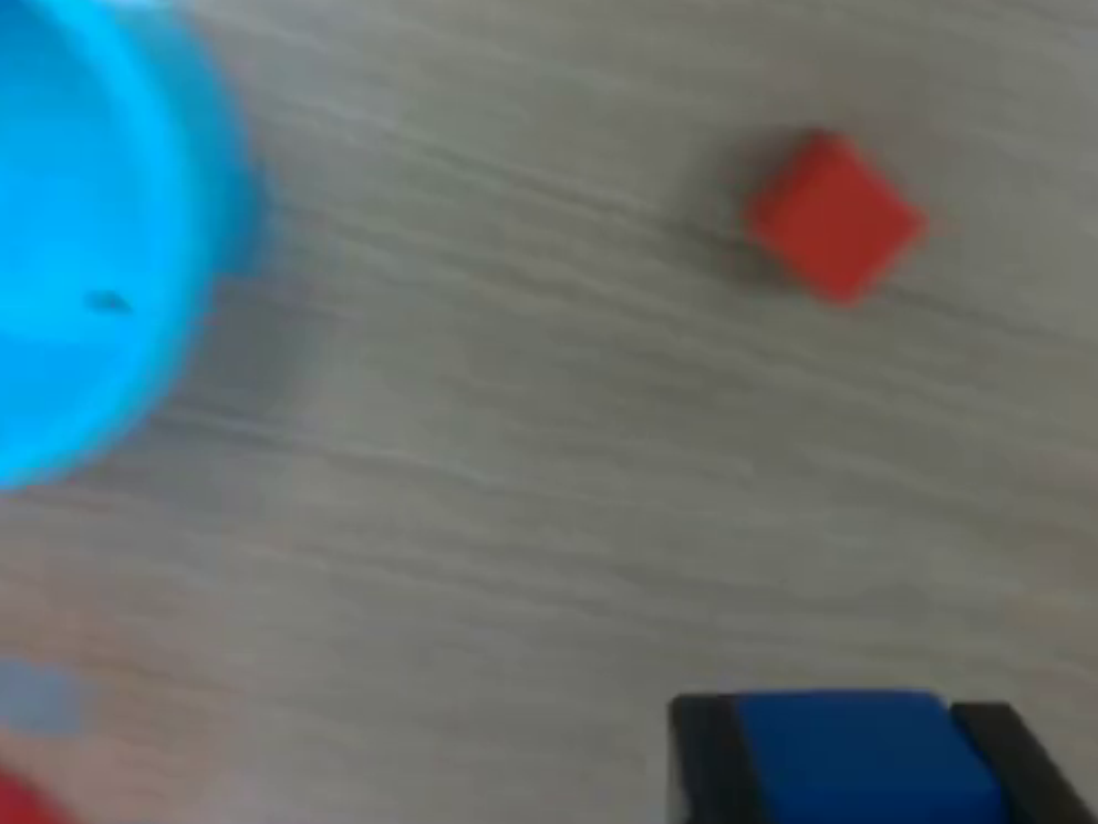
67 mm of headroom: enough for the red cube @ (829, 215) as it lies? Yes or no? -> Yes
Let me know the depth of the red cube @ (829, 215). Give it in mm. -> Roughly 272 mm from the viewpoint.
